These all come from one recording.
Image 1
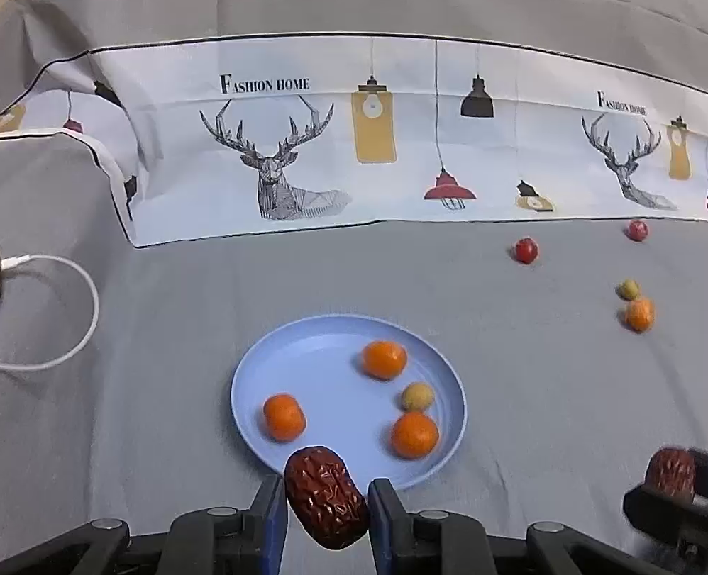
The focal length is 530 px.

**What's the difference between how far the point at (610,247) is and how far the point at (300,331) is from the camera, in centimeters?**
Approximately 21.0 centimeters.

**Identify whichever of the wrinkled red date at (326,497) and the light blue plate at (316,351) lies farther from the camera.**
The farther one is the light blue plate.

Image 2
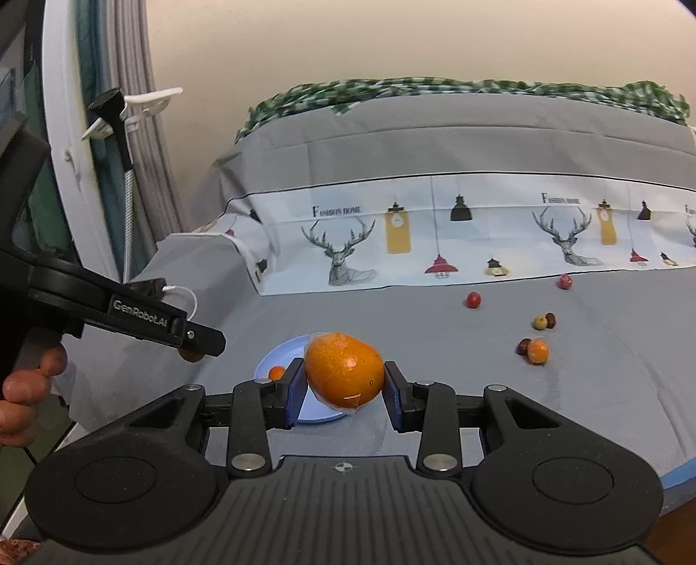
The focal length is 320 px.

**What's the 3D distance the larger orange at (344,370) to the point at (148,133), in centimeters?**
121.4 centimeters or so.

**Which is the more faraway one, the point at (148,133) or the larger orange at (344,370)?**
Probably the point at (148,133).

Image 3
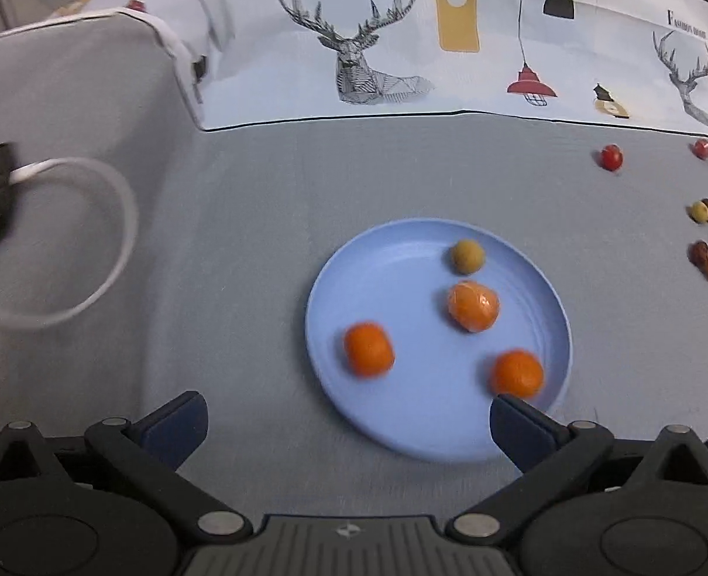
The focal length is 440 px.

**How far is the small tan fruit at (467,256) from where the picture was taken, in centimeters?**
It's roughly 33.6 centimeters from the lens.

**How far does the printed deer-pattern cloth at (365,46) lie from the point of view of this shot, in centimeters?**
I'd say 51.0 centimeters.

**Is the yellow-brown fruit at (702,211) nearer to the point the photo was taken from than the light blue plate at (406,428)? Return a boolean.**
False

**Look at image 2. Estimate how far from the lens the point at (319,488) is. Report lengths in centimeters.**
Depth: 5.1 centimeters.

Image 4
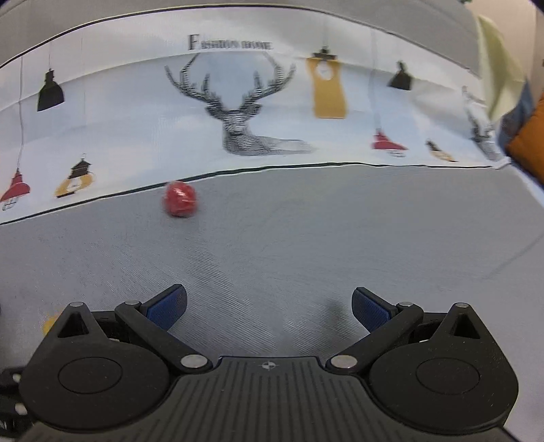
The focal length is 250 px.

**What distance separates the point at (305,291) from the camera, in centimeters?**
Roughly 17.0 centimeters from the viewpoint.

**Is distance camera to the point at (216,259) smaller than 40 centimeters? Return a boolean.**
True

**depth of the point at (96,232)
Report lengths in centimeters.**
19.9 centimeters from the camera.

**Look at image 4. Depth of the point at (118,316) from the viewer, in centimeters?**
Estimated at 7.4 centimeters.

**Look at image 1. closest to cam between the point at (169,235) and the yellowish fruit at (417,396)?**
The yellowish fruit at (417,396) is closer to the camera.

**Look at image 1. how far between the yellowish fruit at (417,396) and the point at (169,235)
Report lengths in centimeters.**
That's roughly 38.0 centimeters.

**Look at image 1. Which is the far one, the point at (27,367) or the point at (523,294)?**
That's the point at (523,294).

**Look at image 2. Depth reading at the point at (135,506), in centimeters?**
3.8 centimeters or so.

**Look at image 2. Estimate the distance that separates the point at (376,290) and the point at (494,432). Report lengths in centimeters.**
About 65.7 centimeters, straight-line.

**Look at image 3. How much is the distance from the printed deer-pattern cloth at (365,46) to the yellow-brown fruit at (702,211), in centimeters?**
They're about 48.5 centimeters apart.

